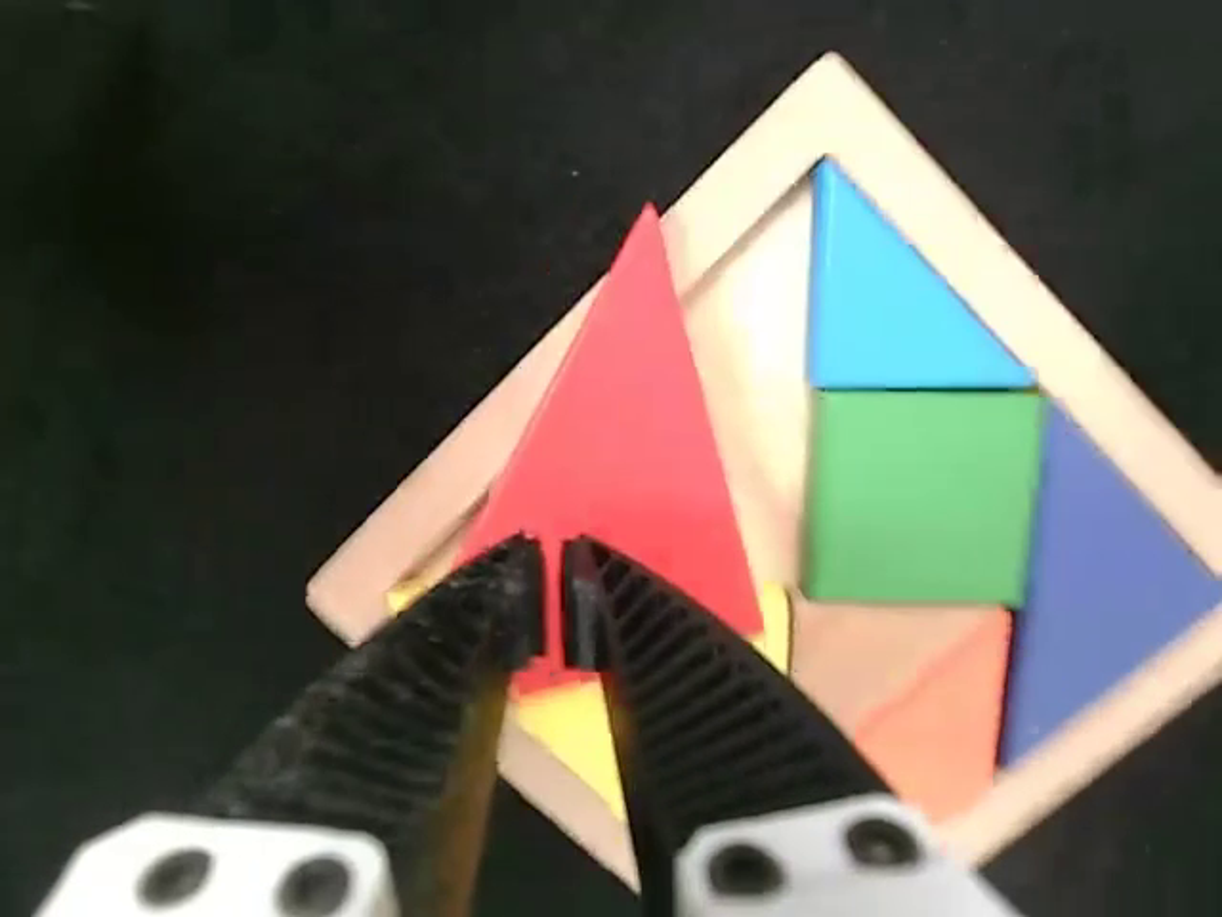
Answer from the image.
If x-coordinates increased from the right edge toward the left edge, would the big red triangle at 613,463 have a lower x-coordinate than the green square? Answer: no
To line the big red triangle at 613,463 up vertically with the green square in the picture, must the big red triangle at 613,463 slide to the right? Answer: yes
